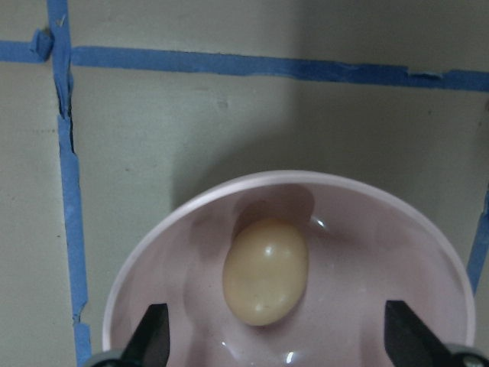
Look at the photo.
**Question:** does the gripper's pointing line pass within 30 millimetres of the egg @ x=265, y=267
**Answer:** yes

